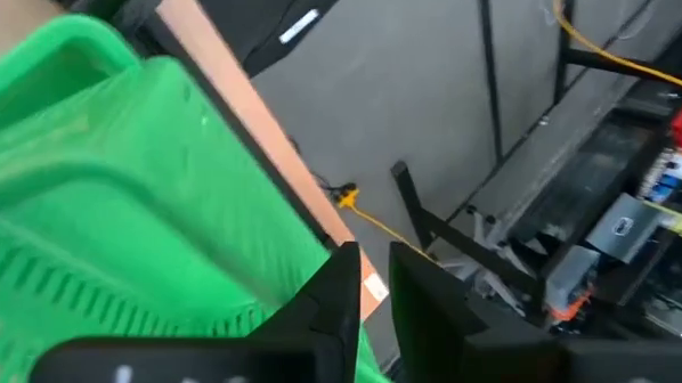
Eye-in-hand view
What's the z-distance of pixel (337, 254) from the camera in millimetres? 91
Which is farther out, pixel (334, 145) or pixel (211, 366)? pixel (334, 145)
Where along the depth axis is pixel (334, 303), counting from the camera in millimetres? 66
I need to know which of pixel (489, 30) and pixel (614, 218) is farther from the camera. pixel (489, 30)
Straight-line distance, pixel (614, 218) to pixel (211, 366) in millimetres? 1480
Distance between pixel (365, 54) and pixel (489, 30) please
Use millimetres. 653
